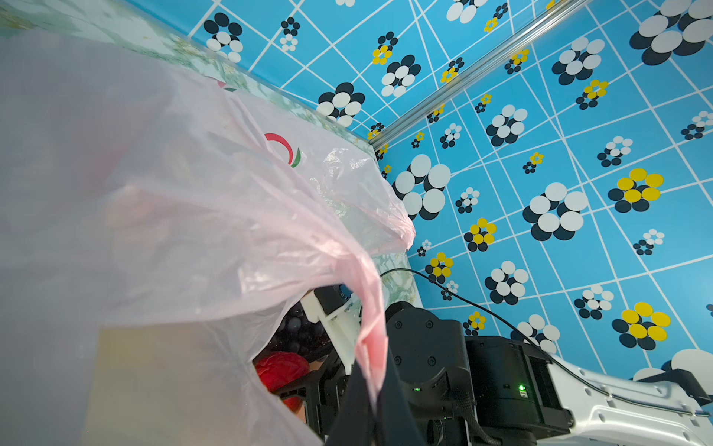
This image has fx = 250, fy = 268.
So how far away from us is the point at <502, 281> in this picture?
(A) 3 inches
(B) 6 inches
(C) 28 inches
(D) 13 inches
(C) 28 inches
Pick the nearer of the point at <596, 391> and the point at <635, 190>.
(A) the point at <635, 190>
(B) the point at <596, 391>
(B) the point at <596, 391>
I need to know: is the point at <634, 263> over 11 inches from the camera?
(A) Yes
(B) No
(A) Yes
Depth estimate for the point at <624, 338>, please.
(A) 22 inches
(B) 43 inches
(C) 11 inches
(A) 22 inches
Could you work out the distance between the point at <596, 391> and the point at <624, 338>?
(A) 20 inches
(B) 36 inches
(A) 20 inches
